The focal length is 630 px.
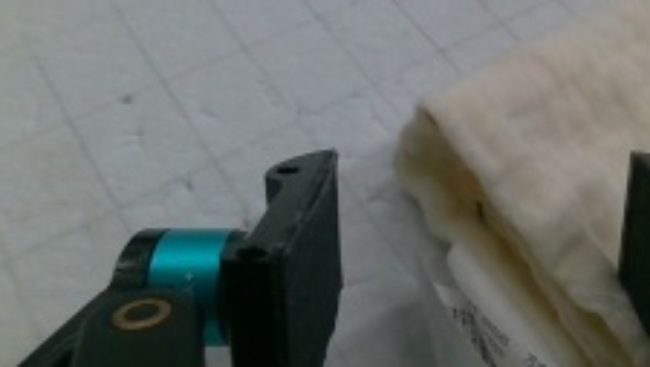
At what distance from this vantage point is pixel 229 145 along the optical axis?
0.133 meters

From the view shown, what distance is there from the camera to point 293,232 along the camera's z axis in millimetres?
75

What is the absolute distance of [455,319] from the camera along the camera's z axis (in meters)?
0.108

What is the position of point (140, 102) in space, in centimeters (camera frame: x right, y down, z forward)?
(-3.8, -1.7, 13.8)

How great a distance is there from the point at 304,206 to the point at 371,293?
41 millimetres

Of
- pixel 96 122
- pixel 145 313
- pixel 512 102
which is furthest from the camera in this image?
pixel 96 122

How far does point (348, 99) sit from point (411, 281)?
0.044 metres

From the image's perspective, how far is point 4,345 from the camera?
113mm

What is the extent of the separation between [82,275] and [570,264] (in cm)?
8.4

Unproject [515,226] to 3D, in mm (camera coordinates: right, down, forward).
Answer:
(32, 7, 103)

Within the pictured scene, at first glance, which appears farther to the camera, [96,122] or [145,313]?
[96,122]

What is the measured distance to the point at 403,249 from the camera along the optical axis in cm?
12.2

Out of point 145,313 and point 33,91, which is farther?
point 33,91

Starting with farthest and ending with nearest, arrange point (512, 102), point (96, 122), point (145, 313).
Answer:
1. point (96, 122)
2. point (512, 102)
3. point (145, 313)

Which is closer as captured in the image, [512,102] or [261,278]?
[261,278]

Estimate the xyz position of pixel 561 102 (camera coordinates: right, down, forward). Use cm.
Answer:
(4.5, -1.5, 11.3)

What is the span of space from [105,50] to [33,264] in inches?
2.00

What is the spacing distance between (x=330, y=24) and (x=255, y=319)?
0.096 meters

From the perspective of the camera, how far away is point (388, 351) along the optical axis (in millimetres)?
112

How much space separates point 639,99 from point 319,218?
0.072 metres

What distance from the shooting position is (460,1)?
156 millimetres

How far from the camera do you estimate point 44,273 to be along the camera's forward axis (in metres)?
0.119

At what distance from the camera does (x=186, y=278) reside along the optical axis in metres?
0.079
